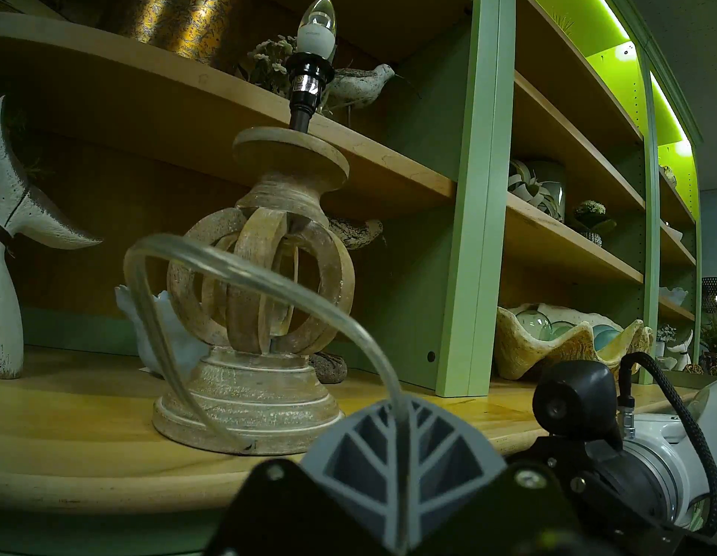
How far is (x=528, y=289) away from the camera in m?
1.09

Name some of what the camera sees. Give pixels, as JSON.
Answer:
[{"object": "cable", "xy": [258, 272]}]

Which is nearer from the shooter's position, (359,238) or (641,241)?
(359,238)

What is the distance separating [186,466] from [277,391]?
73 mm

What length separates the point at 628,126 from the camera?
103.6 centimetres

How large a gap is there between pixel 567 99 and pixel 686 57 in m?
1.20

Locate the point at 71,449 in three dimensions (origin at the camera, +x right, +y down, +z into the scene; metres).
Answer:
(-0.158, 0.090, 0.175)

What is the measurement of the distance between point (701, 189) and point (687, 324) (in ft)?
6.93

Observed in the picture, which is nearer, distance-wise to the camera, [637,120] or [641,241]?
[641,241]

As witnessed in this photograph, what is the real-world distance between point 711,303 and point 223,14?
3435 millimetres

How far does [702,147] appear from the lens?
202.2 centimetres

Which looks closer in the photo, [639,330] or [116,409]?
[116,409]

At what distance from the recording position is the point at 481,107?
556 millimetres

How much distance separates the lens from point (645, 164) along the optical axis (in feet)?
3.56

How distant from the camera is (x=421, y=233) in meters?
0.61

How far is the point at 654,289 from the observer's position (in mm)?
1025

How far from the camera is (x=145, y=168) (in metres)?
0.56

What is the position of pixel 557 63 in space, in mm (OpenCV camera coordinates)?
(516, -580, 866)
